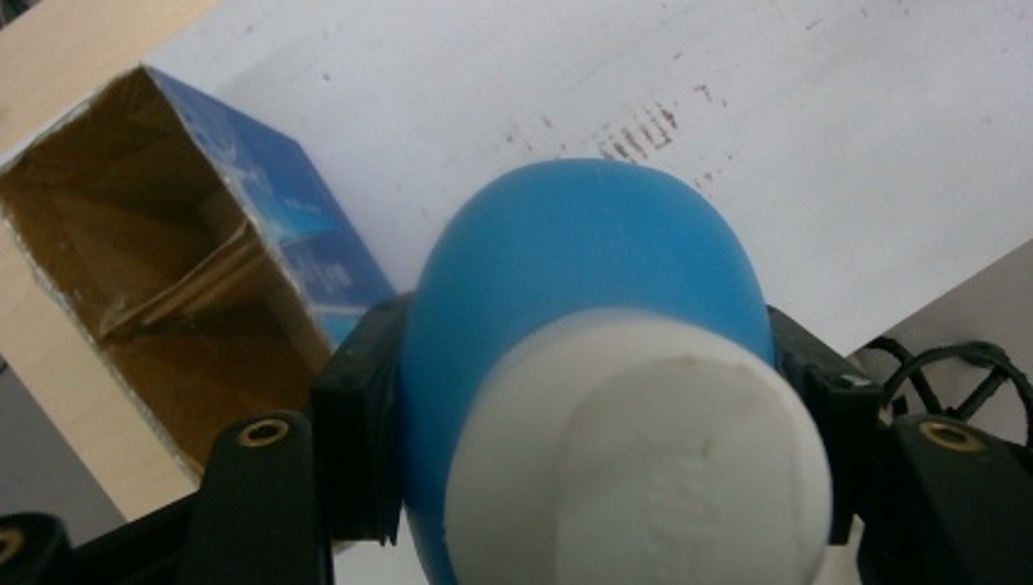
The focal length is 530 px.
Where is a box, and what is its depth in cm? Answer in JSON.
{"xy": [188, 237], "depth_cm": 38.3}
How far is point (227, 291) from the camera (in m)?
0.330
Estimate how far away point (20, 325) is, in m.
0.446
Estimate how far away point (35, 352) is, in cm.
44.8
